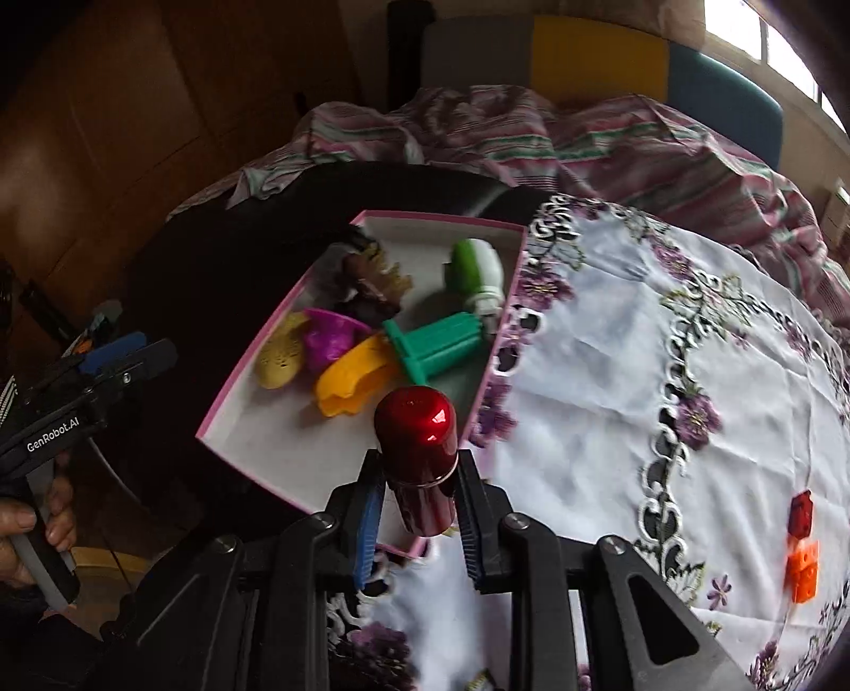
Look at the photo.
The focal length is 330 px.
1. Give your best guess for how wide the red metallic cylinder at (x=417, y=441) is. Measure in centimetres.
2.5
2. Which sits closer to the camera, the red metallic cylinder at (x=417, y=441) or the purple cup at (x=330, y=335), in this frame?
red metallic cylinder
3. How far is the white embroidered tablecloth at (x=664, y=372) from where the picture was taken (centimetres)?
22.2
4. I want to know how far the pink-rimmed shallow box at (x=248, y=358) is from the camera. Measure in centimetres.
25.0
